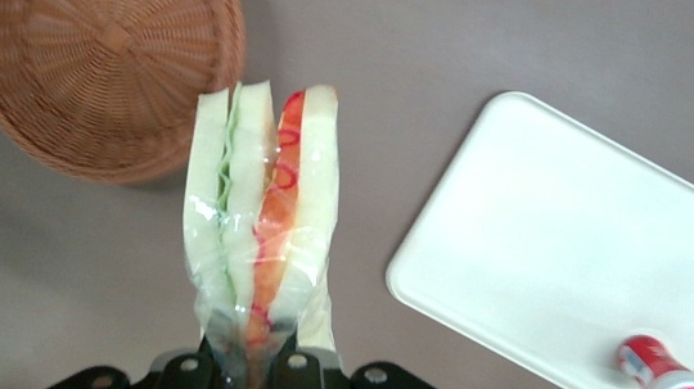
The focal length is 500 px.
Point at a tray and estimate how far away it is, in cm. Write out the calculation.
Position in the image: (553, 247)
Opposite edges: (530, 369), (645, 160)
Apparent size = √((645 - 530)² + (369 - 160)²) = 239 px
True size ≈ 26.2 cm
Depth = focal length · true size / apparent size = 500 · 26.2 / 239 = 54.8 cm
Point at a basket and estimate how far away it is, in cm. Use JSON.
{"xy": [104, 17], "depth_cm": 52.2}
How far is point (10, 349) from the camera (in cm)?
60.9
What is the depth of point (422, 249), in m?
0.548
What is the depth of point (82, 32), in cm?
52.7
